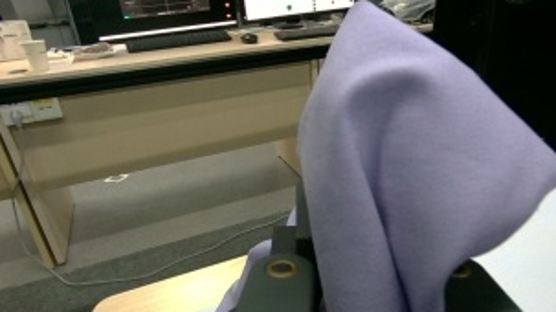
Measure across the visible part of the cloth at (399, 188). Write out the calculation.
Real span ≈ 5.0 cm
Edge pixels: (326, 306), (471, 72)
Span in the image = √((471 - 326)² + (306 - 72)²) = 275 px
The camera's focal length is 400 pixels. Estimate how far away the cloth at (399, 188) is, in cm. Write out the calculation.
Distance from the camera = focal length × real span / span in the image = 400 × 5.0 / 275 = 7.3 cm
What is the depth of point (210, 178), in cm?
226.5
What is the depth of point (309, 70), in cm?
173.3
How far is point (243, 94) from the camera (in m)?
1.654
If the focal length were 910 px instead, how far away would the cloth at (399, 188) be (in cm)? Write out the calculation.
Distance from the camera = focal length × real span / span in the image = 910 × 5.0 / 275 = 16.5 cm
